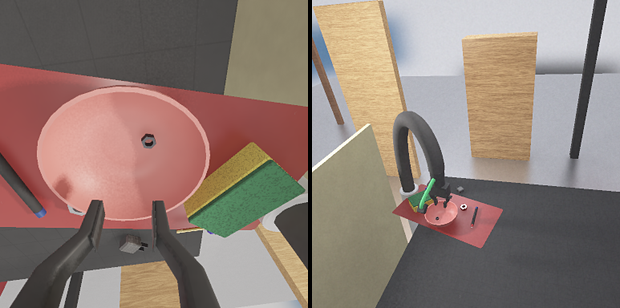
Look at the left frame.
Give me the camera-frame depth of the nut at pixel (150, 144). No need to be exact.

17 cm.

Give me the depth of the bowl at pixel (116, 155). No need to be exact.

18 cm.

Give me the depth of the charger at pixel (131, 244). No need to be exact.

27 cm.

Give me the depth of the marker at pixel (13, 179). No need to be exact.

18 cm.

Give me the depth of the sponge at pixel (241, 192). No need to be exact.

18 cm.

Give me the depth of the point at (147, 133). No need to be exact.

17 cm.

